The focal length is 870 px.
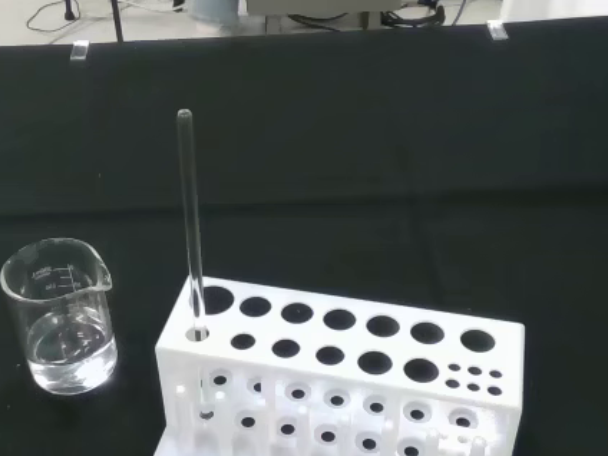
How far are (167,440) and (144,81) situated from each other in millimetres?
505

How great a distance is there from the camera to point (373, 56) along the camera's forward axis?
102.6 cm

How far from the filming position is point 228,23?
2645mm

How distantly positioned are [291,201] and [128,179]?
16.2 centimetres

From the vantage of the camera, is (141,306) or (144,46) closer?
(141,306)

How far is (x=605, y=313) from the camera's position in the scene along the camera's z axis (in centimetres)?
70.5

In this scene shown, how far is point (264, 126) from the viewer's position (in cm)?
91.1

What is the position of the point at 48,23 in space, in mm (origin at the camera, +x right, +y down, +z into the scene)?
(-797, -637, 2724)

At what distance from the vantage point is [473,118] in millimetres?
923

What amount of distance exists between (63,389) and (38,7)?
2.421 meters

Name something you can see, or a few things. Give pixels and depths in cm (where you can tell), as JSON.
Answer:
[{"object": "thin glass rod", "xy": [190, 224]}, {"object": "white rack", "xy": [342, 402], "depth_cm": 57.7}, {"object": "beaker", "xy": [60, 316]}]

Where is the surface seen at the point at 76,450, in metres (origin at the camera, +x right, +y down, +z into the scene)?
(-0.157, 0.154, 0.598)

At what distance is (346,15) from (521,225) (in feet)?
6.437

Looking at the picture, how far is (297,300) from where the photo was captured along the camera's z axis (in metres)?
0.585

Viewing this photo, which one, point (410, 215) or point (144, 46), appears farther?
point (144, 46)

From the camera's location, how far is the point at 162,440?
0.597 meters

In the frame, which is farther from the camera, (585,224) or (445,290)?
(585,224)

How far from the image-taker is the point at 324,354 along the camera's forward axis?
559mm
